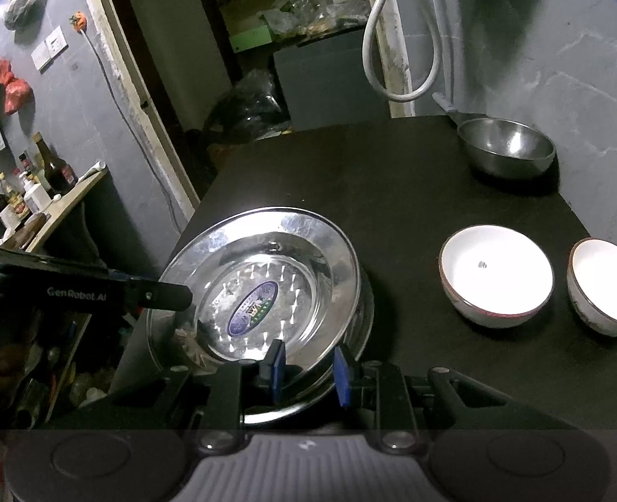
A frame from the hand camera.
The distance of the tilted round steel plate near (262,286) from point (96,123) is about 974mm.
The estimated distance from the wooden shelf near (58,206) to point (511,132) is 1184mm.
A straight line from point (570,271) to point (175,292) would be 278mm long.
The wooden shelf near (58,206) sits 784mm from the camera.
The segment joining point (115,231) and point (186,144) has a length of 458mm.
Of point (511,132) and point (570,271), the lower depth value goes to point (570,271).
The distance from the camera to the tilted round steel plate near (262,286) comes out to 207mm.
